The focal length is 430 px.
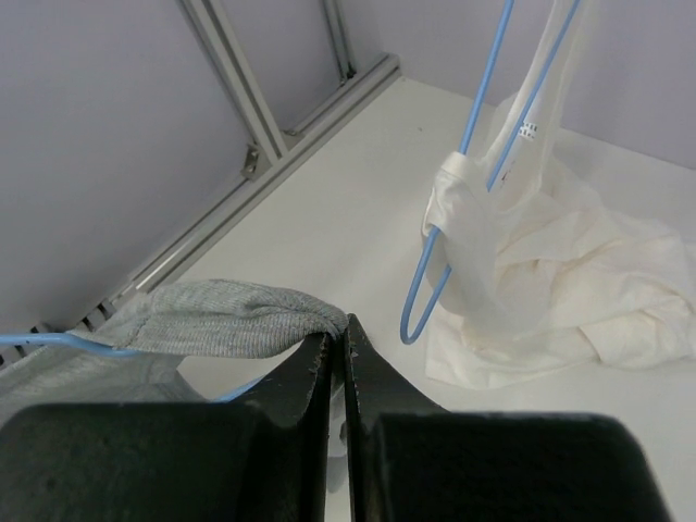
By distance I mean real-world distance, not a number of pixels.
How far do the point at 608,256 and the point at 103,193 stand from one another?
0.668 m

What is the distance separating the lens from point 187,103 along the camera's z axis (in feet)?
2.129

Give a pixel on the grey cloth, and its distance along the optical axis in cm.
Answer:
(218,318), 12.9 cm

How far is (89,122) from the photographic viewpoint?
1.845 ft

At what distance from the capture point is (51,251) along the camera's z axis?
0.607 meters

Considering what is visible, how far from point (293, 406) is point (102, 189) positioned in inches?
25.78

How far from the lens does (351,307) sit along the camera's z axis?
22.28 inches

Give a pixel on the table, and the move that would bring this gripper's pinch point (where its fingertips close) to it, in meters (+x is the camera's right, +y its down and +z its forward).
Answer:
[522,435], offset (0.017, -0.007, -0.116)

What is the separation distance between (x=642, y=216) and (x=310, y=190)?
471 millimetres

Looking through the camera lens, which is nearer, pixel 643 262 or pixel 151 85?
pixel 643 262

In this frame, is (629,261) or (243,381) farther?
(243,381)

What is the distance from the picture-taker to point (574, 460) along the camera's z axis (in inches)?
1.25

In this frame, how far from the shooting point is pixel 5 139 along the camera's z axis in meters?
0.506

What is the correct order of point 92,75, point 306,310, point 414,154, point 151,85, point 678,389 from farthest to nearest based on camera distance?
1. point 414,154
2. point 151,85
3. point 92,75
4. point 678,389
5. point 306,310

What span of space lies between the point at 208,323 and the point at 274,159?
1.939 feet

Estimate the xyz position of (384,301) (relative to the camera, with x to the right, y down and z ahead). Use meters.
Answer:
(0.048, 0.049, 0.560)

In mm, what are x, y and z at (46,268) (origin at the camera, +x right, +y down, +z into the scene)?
(-440, 5, 614)

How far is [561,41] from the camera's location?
1.063 feet

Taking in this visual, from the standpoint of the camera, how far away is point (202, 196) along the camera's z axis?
29.57 inches
